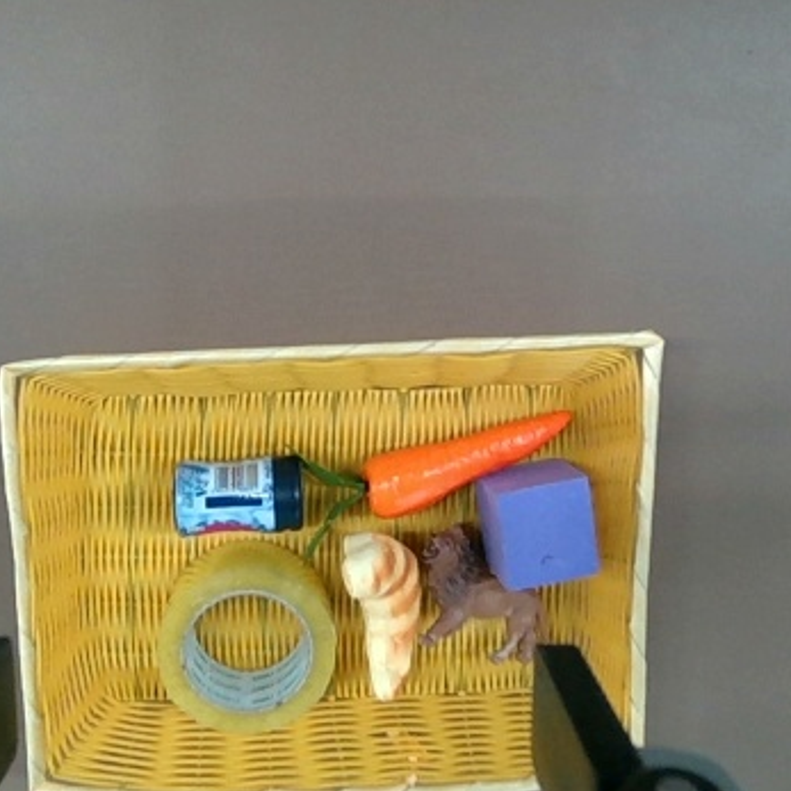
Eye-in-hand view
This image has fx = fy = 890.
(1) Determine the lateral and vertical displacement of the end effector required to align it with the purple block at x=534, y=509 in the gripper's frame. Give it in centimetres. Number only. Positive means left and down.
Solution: (-13.1, 8.3)
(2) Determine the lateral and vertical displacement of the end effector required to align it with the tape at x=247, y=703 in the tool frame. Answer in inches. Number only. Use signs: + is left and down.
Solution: (1.8, 8.5)
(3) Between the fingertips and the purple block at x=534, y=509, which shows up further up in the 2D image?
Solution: The purple block at x=534, y=509.
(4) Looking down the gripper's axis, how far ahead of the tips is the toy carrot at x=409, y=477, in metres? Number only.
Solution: 0.386
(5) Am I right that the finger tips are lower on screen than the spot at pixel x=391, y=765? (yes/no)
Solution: No.
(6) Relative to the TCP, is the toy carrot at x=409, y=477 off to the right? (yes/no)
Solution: Yes.
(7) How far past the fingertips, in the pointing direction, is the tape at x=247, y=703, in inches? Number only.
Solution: 14.8
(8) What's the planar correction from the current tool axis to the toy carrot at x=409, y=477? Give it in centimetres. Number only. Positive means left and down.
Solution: (-5.8, 7.0)
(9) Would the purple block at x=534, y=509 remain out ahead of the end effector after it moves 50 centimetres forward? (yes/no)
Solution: No.
